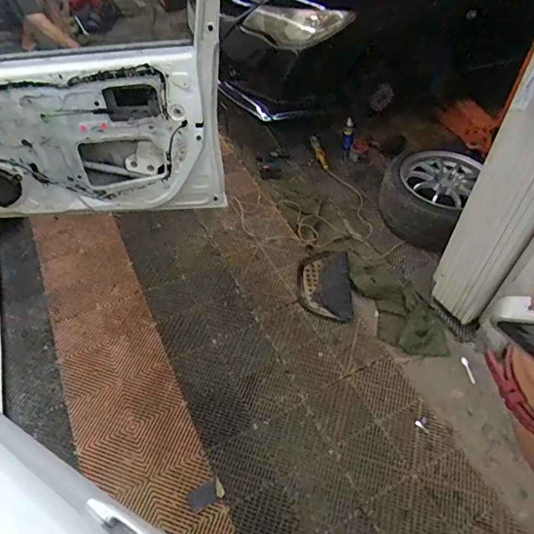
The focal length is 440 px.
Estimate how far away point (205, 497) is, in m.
1.409
